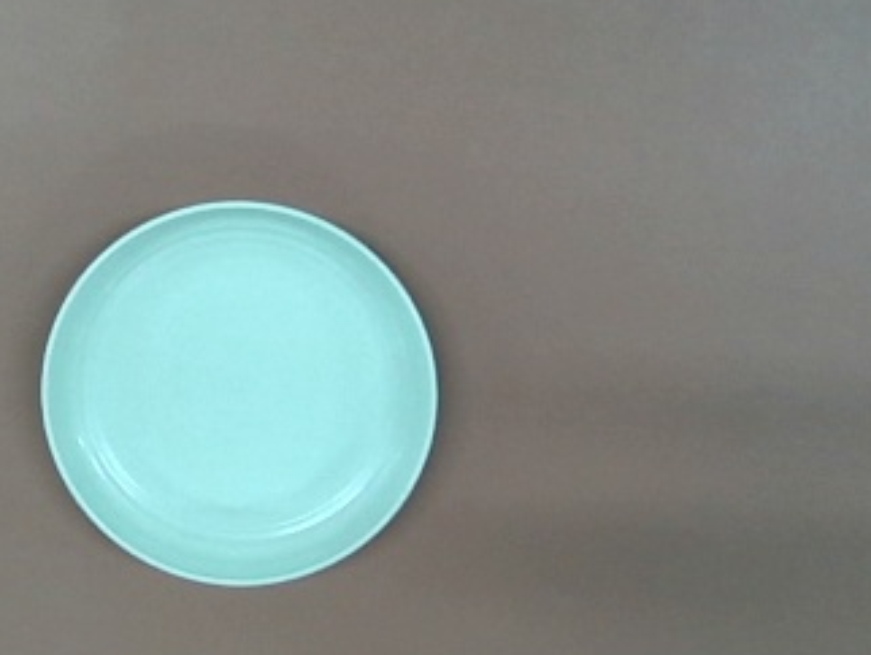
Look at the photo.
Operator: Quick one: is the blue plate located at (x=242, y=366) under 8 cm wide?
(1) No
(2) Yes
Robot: 1
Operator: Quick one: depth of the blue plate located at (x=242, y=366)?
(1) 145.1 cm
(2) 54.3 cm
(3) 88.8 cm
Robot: 2
